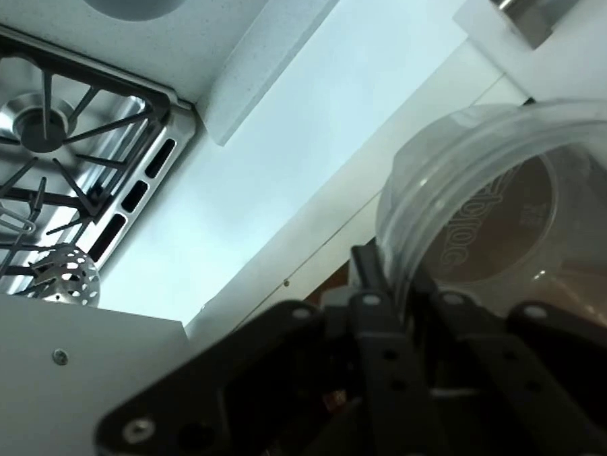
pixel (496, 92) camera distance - 25.5 cm
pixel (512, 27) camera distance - 21.6 cm
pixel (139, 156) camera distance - 85.9 cm
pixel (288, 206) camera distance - 75.0 cm
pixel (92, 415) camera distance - 26.0 cm
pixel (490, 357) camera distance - 9.7 cm
